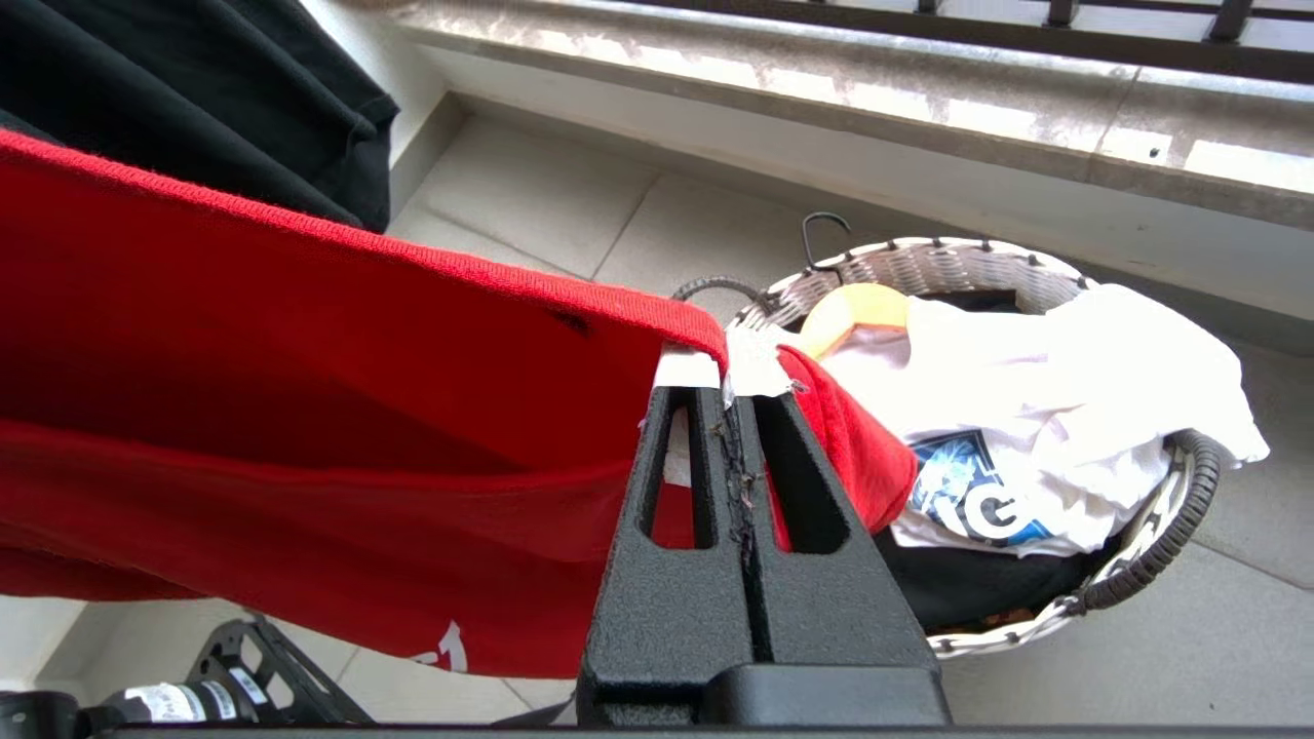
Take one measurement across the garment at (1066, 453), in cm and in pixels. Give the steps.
Real size ≈ 17.9 cm
Opposite edges: (1009, 314), (1103, 541)
Size in the image = √((1103 − 1009)² + (541 − 314)²) = 246 px
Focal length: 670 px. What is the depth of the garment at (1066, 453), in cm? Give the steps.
Distance from the camera = focal length × real size ÷ size in the image = 670 × 17.9 ÷ 246 = 48.8 cm
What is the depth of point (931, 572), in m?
0.510
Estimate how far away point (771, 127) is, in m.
0.891
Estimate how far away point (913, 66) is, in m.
0.744
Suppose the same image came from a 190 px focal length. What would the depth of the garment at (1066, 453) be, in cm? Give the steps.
Distance from the camera = focal length × real size ÷ size in the image = 190 × 17.9 ÷ 246 = 13.8 cm
